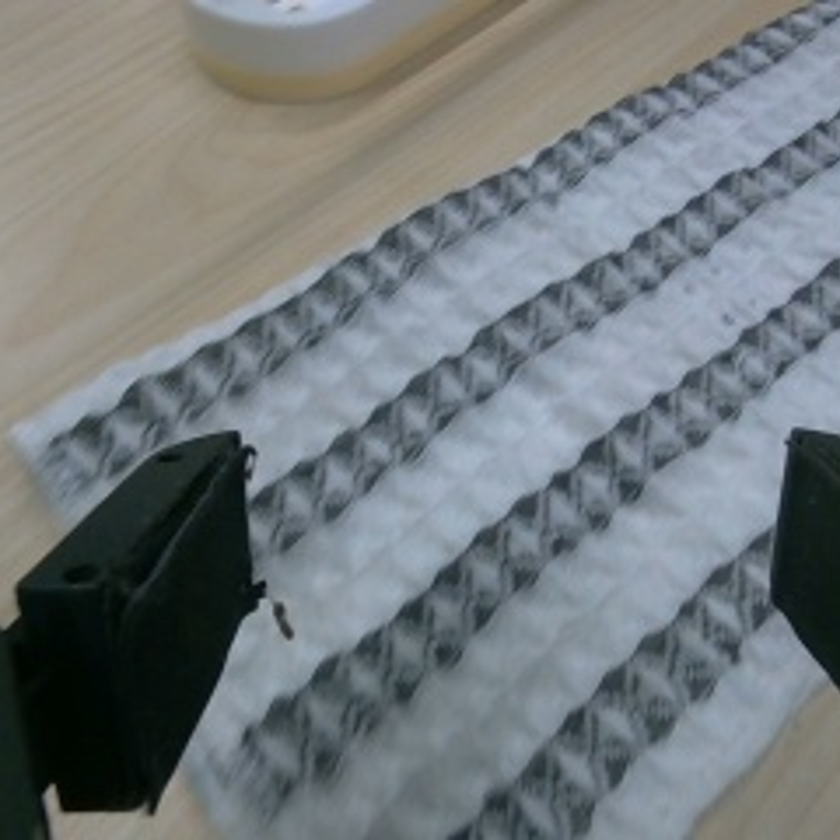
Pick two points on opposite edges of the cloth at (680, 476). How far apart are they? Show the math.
Actual size ≈ 14.6 cm
Edge pixels: (516, 164), (800, 703)
Size in the image = √((800 - 516)² + (703 - 164)²) = 609 px
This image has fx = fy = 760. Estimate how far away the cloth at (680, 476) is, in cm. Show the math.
Distance from the camera = focal length × actual size / size in the image = 760 × 14.6 / 609 = 18.2 cm
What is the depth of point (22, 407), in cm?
16.7
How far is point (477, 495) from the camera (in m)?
0.160
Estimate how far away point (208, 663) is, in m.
0.085
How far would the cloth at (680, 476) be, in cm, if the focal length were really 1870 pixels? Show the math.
Distance from the camera = focal length × actual size / size in the image = 1870 × 14.6 / 609 = 44.8 cm
